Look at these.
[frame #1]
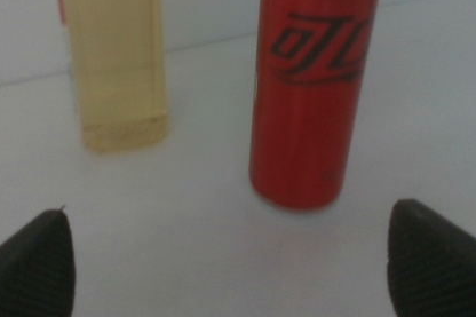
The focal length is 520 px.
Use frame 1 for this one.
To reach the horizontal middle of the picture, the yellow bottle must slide right.
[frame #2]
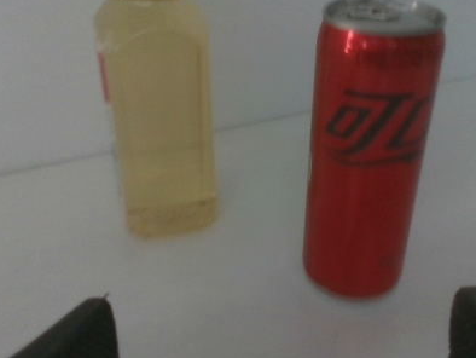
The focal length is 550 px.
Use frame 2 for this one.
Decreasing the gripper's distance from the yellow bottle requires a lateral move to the left.
